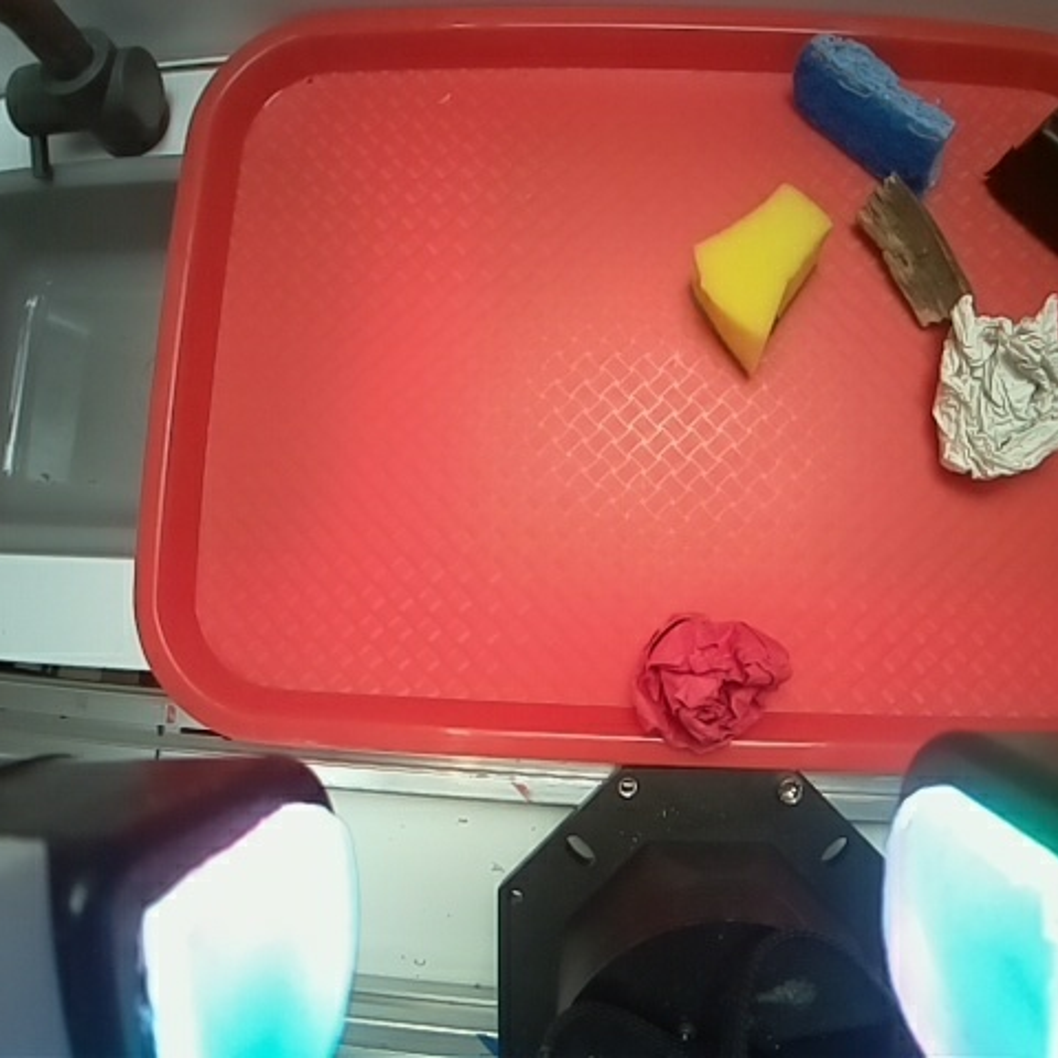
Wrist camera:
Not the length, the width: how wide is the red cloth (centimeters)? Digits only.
4.8
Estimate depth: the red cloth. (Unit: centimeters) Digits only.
26.3
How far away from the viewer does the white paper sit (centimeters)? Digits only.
27.6
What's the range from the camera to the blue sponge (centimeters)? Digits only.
28.4
